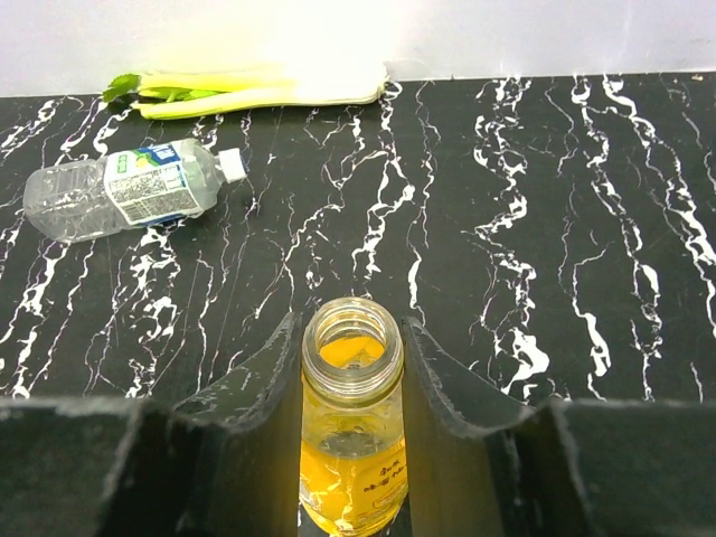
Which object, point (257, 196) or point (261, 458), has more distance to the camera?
point (257, 196)
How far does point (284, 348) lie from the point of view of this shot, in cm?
around 11.2 cm
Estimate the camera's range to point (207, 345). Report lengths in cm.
around 36.8 cm
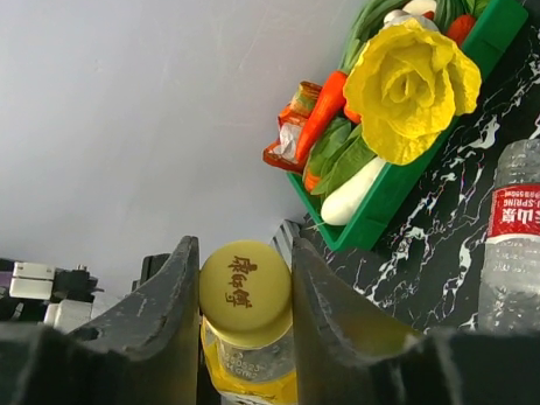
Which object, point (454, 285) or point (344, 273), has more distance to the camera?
point (344, 273)
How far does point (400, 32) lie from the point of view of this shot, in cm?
around 43.8 cm
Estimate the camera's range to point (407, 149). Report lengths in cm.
around 50.1 cm
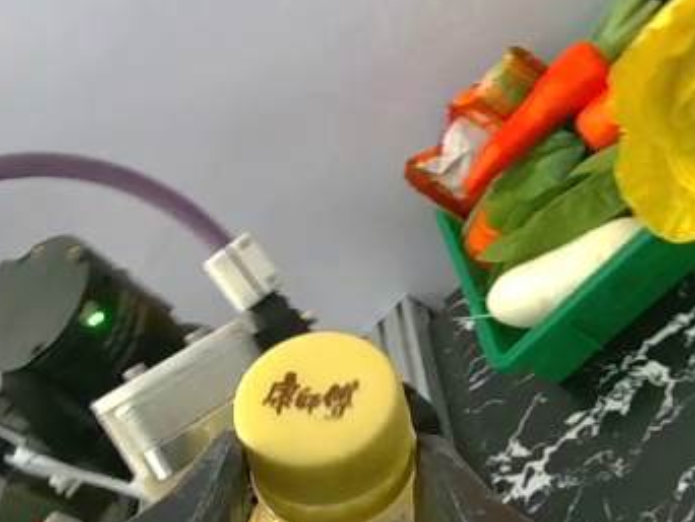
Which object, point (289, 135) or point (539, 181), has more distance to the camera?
point (289, 135)
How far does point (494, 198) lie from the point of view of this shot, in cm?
around 65.2 cm
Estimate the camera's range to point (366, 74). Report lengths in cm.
around 71.2 cm
